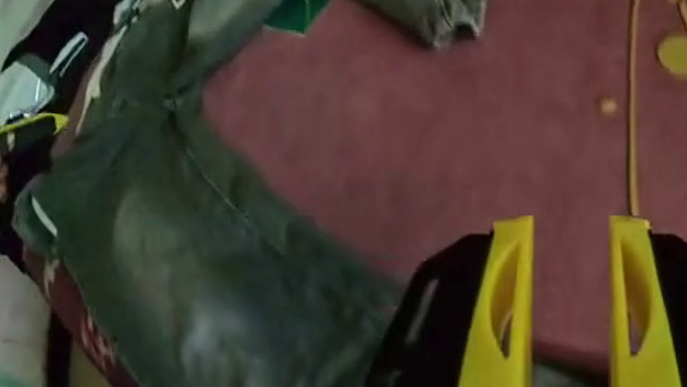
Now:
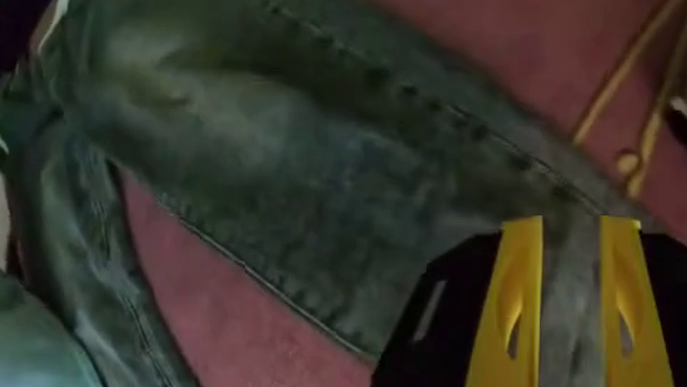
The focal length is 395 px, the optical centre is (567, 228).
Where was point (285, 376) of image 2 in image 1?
[495, 203]
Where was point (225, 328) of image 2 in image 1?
[417, 197]
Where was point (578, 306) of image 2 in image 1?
out of view
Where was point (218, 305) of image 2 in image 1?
[405, 182]
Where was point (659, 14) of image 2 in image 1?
out of view
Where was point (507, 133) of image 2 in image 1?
[596, 1]
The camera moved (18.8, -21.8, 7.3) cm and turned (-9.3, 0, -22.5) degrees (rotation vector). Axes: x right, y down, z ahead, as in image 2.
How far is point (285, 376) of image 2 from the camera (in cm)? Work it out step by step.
Match in image 1: (495, 203)
Lens distortion: too large to triangulate
Estimated depth ≈ 26.1 cm
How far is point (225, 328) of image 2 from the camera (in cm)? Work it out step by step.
Match in image 1: (417, 197)
Lens distortion: too large to triangulate
Estimated depth ≈ 26.0 cm
